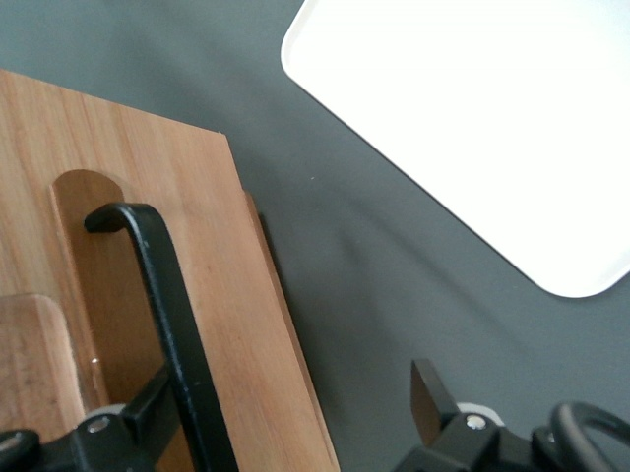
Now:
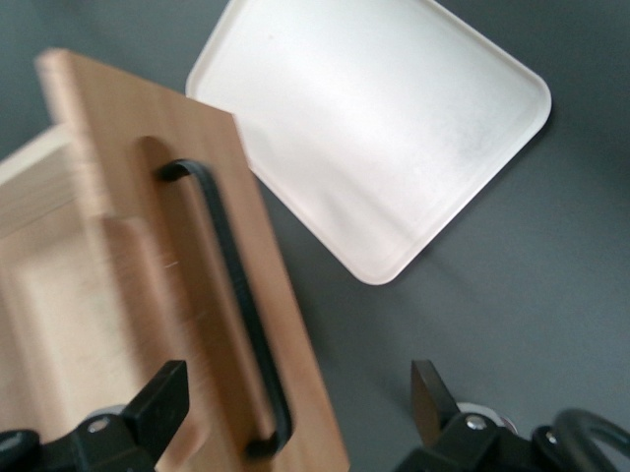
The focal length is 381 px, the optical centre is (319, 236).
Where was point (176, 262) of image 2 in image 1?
moved
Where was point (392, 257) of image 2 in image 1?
[592, 258]
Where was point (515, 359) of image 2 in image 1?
out of view
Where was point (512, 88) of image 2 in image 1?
out of view
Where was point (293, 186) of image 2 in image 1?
[429, 166]
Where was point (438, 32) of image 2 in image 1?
out of view
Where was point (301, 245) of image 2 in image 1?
[440, 246]
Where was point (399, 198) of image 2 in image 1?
[604, 172]
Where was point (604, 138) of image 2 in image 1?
out of view
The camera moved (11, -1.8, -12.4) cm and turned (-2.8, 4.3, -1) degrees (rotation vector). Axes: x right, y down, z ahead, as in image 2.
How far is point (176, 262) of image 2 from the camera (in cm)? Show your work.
Match in image 1: it moved, so can't triangulate
Estimated depth: about 19.3 cm
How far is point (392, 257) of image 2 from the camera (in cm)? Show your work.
Match in image 1: (592, 258)
Lens distortion: small
Without the rotation = (592, 258) rotated by (2.8, -4.3, 1) degrees = (550, 243)
Disparity in x = 550 - 392 = 158 px
Pixels from centre = 550 - 319 = 231 px
Depth = (focal length * move right - pixels from centre * move ahead) / disparity = (381 * 11 - 231 * (-12.4)) / 158 = (4191 - (-2864.4)) / 158 = 7055.4 / 158 = 44.7 cm
